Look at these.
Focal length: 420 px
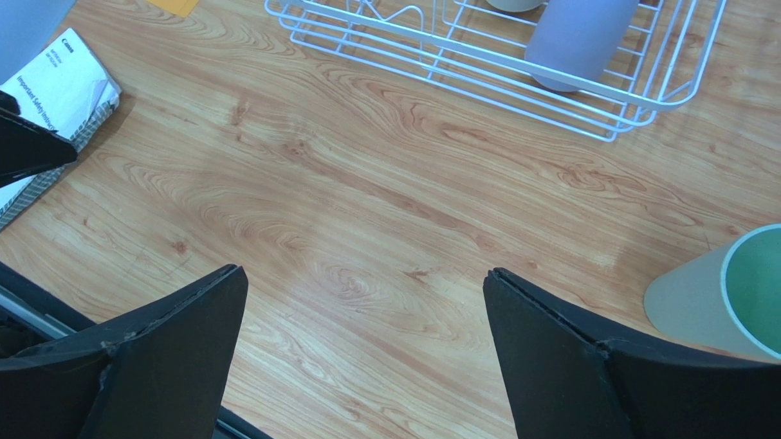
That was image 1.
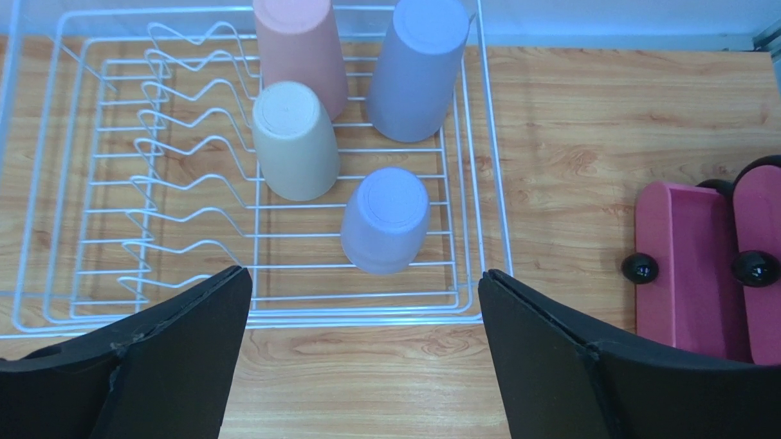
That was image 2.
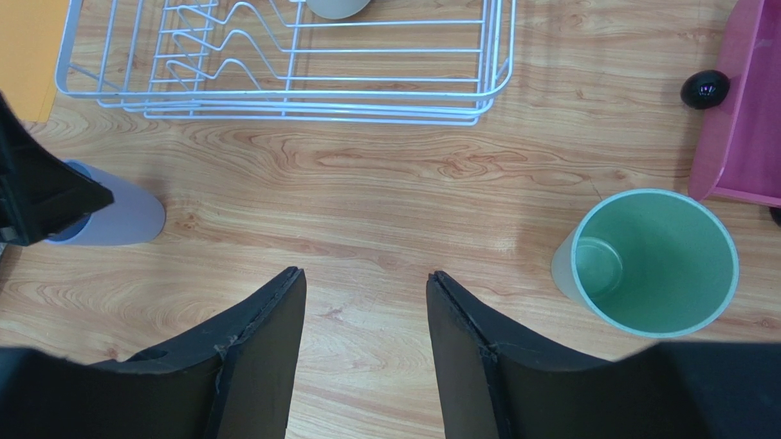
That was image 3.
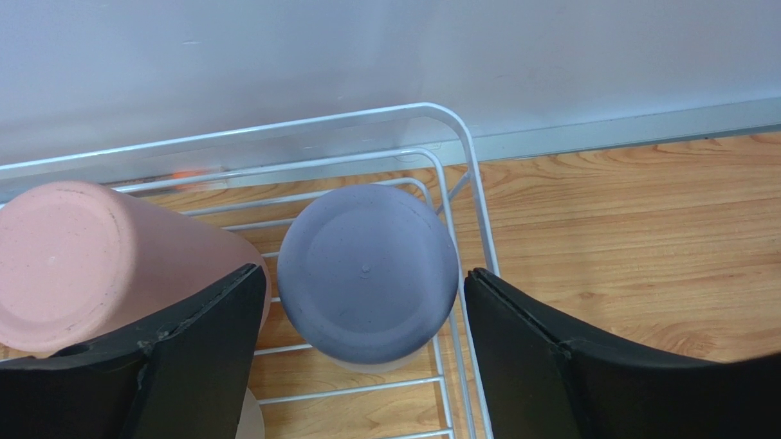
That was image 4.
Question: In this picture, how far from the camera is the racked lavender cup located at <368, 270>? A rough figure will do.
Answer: 134 millimetres

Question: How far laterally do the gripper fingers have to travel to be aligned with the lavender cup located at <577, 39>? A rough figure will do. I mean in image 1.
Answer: right 182 millimetres

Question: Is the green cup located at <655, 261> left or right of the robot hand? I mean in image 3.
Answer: right

